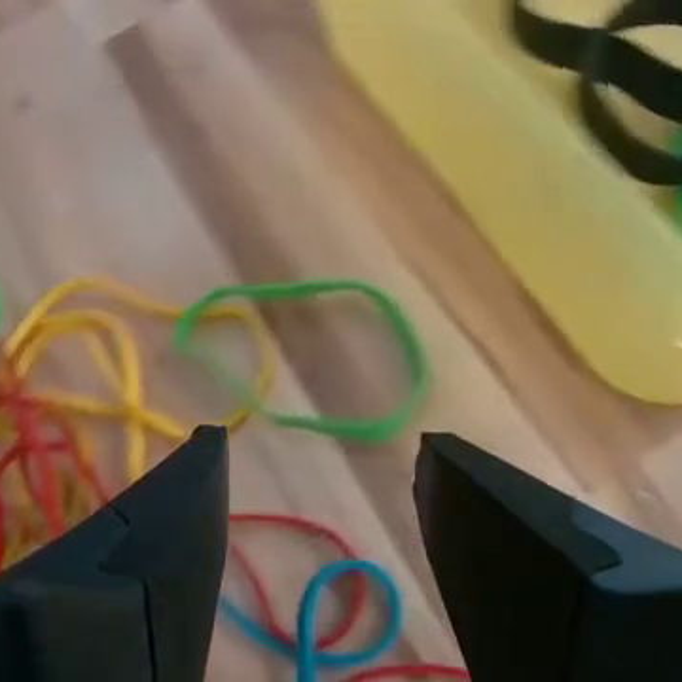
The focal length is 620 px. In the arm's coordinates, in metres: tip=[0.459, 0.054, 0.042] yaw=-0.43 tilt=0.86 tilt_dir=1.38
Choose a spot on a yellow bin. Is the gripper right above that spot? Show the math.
Yellow bin: at (673, 330)
Where the gripper would land: (366, 502)
Gap right in the image ≈ 0.061 m
Gap up in the image ≈ 0.018 m
Image right, in the arm's axes = (cos(yaw), sin(yaw)) = (cos(-0.43), sin(-0.43)) = (0.909, -0.417)
Image up, in the arm's axes = (-sin(yaw), cos(yaw)) = (0.417, 0.909)
Move = gap right × image right + gap up × image up = 0.061 × (0.909, -0.417) + 0.018 × (0.417, 0.909) = (0.063, -0.009) m
Goal = tip + move = (0.459, 0.054) + (0.063, -0.009) = (0.522, 0.045) m
Length of the move = √(0.063² + (-0.009)²) = 0.064 m
Lined up (within 0.02 m)? 0.064 ≥ 0.02, so no
